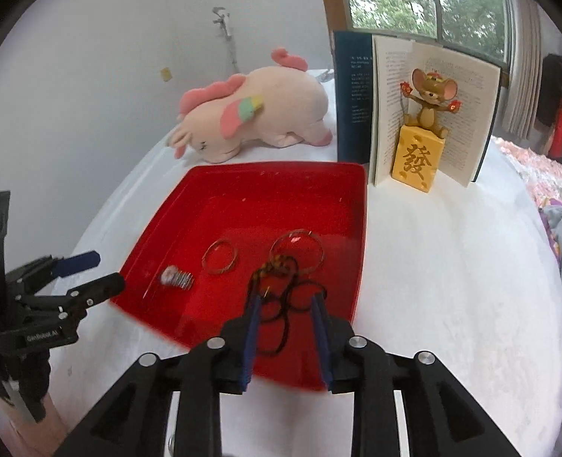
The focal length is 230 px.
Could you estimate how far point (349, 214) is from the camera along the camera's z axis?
0.284m

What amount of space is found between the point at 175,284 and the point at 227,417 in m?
0.168

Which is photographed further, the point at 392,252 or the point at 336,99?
the point at 336,99

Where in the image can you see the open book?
[465,109]

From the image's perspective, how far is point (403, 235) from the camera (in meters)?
0.249

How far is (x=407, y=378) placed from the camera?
0.195ft

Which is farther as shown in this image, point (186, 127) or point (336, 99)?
point (186, 127)

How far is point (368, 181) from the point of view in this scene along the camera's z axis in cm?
31.0

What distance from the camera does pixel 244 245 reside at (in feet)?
0.948

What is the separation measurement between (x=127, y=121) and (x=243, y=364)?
4.646ft

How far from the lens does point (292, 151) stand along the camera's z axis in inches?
16.11

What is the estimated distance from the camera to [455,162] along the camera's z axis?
272mm

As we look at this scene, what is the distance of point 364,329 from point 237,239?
7.50 inches

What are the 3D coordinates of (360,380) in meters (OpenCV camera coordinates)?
(0.025, 0.047, 0.057)

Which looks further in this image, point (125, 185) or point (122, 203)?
point (125, 185)

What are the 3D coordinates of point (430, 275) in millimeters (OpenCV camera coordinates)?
(162, 49, 208)

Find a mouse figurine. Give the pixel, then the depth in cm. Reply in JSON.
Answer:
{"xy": [428, 101], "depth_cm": 21.8}

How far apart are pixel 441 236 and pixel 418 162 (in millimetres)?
108

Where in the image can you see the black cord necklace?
(281, 303)

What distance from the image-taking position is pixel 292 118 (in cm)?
36.0
